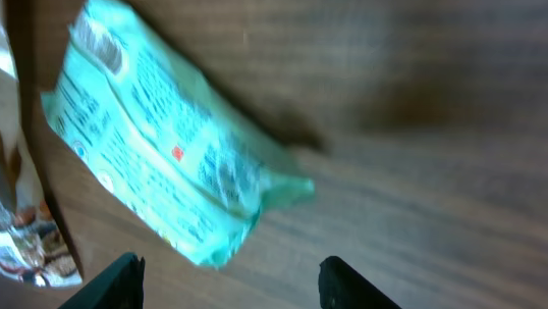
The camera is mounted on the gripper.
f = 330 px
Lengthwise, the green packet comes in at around 11.1 cm.
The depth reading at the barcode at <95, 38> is 13.5 cm.
